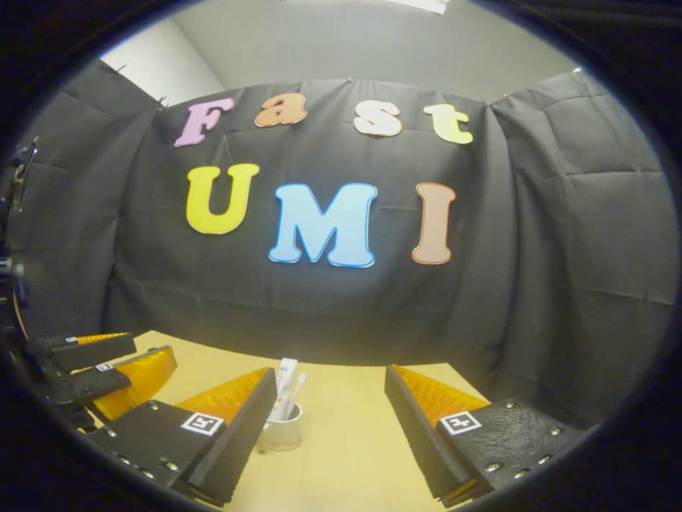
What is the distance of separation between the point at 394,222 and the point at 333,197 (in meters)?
0.252

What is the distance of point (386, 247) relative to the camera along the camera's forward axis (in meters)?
0.831

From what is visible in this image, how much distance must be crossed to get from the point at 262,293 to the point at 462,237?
0.819 m

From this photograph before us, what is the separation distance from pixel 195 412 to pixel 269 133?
1.123m

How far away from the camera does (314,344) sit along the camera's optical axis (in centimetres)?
81.6

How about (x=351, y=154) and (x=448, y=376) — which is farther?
(x=351, y=154)

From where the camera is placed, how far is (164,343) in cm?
62.7

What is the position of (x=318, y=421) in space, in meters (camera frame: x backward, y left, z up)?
(-0.406, 0.049, -0.431)

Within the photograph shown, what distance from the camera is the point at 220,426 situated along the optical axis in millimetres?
57

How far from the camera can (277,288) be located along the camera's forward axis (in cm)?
83.3

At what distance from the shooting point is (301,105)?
2.977ft

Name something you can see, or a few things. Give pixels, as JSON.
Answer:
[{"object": "toothbrush", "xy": [297, 393]}, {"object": "desktop", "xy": [348, 446]}, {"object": "cup", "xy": [285, 431]}]

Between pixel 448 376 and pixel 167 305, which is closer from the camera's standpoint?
pixel 448 376

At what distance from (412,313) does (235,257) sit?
717mm

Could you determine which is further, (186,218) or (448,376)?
(186,218)

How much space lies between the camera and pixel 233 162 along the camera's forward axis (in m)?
0.878

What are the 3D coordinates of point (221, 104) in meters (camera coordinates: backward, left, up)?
(-0.907, 0.657, 0.973)

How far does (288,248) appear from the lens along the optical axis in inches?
33.22
